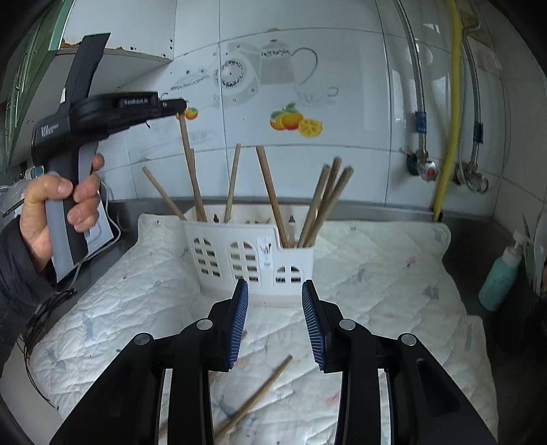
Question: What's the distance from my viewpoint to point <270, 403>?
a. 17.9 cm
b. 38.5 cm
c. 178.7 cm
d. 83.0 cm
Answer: a.

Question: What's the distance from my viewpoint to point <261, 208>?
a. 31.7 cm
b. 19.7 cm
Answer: a.

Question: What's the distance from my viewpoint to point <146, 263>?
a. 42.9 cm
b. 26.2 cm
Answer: a.

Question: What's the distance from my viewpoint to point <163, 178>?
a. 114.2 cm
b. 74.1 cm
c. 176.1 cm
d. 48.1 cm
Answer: d.

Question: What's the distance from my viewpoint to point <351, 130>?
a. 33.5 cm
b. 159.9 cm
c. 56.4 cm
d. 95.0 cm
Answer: a.

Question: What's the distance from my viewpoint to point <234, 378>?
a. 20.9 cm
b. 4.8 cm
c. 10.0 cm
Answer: a.

